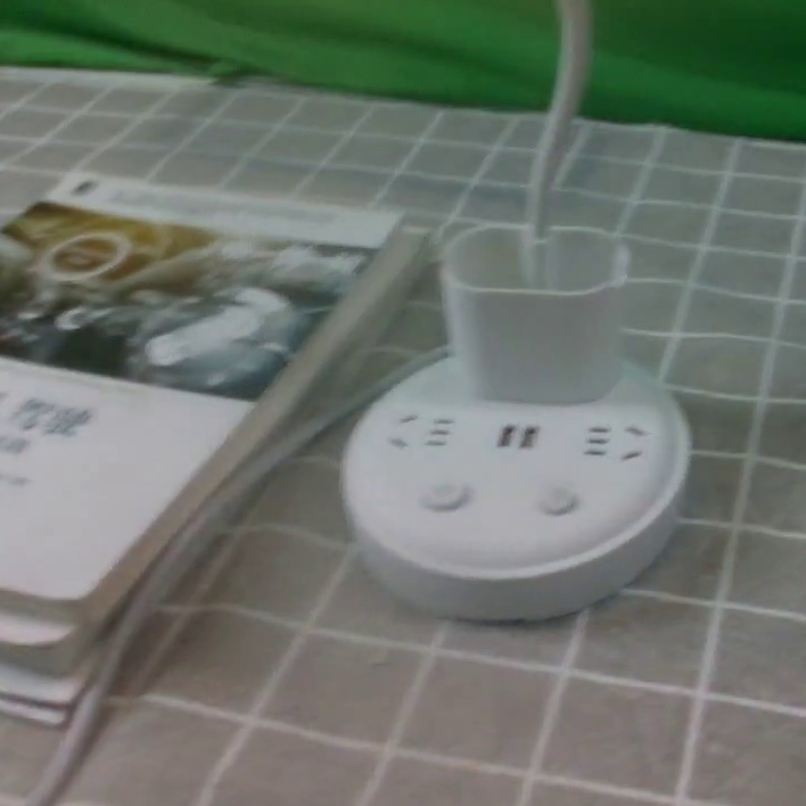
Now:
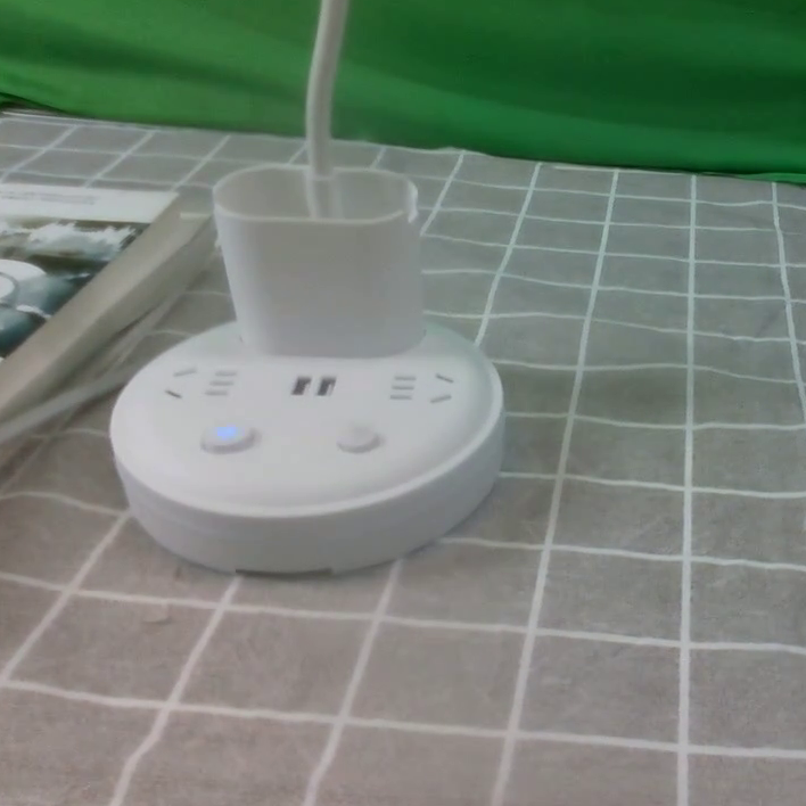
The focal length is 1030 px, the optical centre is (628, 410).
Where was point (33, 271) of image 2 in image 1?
[278, 303]
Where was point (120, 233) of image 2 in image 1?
[352, 260]
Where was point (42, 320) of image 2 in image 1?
[286, 361]
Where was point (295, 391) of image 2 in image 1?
[502, 442]
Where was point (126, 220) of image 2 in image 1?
[358, 244]
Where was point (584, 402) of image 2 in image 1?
[763, 440]
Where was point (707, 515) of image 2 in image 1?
out of view
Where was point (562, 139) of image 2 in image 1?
[760, 115]
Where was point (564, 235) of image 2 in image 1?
[756, 233]
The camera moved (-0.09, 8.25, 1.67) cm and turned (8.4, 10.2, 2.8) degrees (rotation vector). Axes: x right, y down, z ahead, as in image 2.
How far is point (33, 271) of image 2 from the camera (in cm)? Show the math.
Same point in image 1: (278, 303)
Lens distortion: small
Corrected for the turn = (278, 303) rotated by (-8.4, -10.2, -2.8) degrees = (58, 476)
Parallax in y = 476 − 271 = 205 px
Pixels from centre = 476 − 410 = 66 px
Depth = (focal length × move down − pixels from centre × move ahead) / parallax = (1030 × 8.25 − 66 × 1.67) / 205 = (8497.5 − 110.22) / 205 = 8387.28 / 205 = 40.9 cm
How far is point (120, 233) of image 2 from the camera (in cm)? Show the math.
Same point in image 1: (352, 260)
Lens distortion: small
Corrected for the turn = (352, 260) rotated by (-8.4, -10.2, -2.8) degrees = (143, 427)
Parallax in y = 427 − 233 = 194 px
Pixels from centre = 427 − 410 = 17 px
Depth = (focal length × move down − pixels from centre × move ahead) / parallax = (1030 × 8.25 − 17 × 1.67) / 194 = (8497.5 − 28.39) / 194 = 8469.11 / 194 = 43.7 cm
